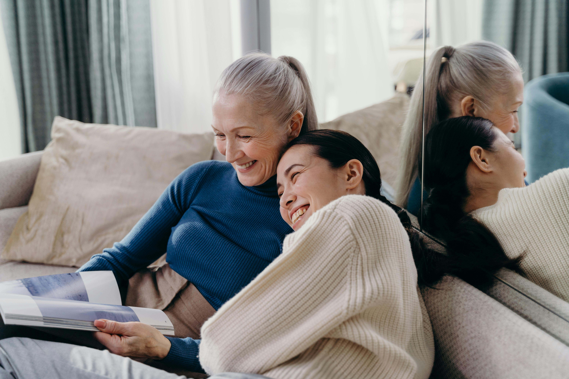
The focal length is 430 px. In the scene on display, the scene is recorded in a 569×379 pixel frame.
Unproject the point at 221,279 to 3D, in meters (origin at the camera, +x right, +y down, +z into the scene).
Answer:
(-0.16, 0.23, 1.09)

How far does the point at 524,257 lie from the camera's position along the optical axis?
32.5 inches

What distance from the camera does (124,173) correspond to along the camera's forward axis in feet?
5.68

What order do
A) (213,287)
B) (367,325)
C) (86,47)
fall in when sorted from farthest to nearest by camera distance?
1. (86,47)
2. (213,287)
3. (367,325)

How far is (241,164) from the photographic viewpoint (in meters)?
1.14

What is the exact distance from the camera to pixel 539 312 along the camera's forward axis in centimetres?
75

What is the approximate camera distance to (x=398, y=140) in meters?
1.25

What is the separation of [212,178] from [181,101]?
57.1 inches

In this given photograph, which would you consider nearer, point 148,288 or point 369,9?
point 148,288

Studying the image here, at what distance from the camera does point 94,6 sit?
259 centimetres

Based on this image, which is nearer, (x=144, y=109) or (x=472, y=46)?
(x=472, y=46)

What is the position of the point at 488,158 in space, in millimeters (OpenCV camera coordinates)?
(411, -62, 865)

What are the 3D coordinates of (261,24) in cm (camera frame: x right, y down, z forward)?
(-11, -81, 210)

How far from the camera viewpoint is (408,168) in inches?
45.2

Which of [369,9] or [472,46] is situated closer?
[472,46]

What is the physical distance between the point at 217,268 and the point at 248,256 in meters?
0.08

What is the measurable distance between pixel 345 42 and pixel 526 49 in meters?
1.60

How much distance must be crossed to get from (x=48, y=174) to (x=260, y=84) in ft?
3.65

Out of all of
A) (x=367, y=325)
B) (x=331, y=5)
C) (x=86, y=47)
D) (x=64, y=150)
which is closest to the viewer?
(x=367, y=325)

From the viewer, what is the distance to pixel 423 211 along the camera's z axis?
3.57 feet

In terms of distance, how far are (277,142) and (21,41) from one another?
7.15ft

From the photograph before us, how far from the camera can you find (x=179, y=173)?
175 cm

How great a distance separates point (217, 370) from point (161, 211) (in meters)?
0.61
